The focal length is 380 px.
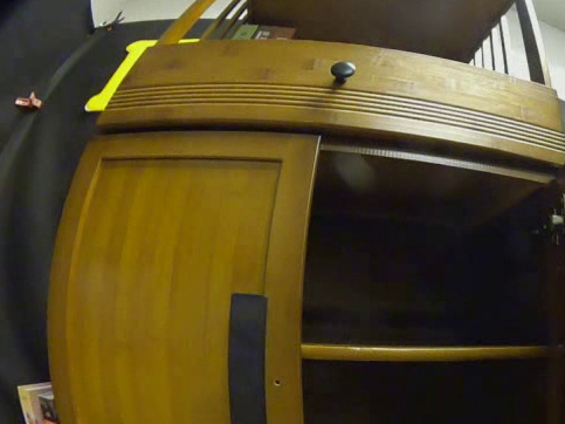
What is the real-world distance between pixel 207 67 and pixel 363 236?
1.456 ft

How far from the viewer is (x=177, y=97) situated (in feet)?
1.372

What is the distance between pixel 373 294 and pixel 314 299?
11.2 centimetres

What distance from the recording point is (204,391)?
1.009 ft

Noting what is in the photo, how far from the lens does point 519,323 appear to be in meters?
0.394

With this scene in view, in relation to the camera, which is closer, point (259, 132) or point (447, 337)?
point (259, 132)

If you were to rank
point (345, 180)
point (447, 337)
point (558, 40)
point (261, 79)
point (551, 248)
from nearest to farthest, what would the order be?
point (551, 248) → point (261, 79) → point (345, 180) → point (447, 337) → point (558, 40)

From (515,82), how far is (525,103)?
43 mm

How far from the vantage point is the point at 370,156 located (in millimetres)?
391

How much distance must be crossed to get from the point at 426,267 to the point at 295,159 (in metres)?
0.416

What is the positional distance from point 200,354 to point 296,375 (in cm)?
9.2

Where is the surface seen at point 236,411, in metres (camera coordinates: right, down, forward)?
(-0.053, 0.171, 0.265)

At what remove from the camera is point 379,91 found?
1.314 feet

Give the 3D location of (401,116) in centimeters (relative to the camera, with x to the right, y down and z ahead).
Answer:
(11.9, -12.0, 38.4)

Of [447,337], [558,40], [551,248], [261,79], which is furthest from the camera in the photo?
[558,40]

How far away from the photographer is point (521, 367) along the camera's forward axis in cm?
36.7

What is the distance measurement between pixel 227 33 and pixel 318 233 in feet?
1.800

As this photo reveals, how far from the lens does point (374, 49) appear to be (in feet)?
1.425

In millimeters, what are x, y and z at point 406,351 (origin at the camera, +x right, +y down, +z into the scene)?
(112, 152, 319)

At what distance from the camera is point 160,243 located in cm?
36.1

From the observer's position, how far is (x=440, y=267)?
65.0 cm

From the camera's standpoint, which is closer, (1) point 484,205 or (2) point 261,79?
(2) point 261,79

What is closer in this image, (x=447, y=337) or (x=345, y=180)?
(x=345, y=180)
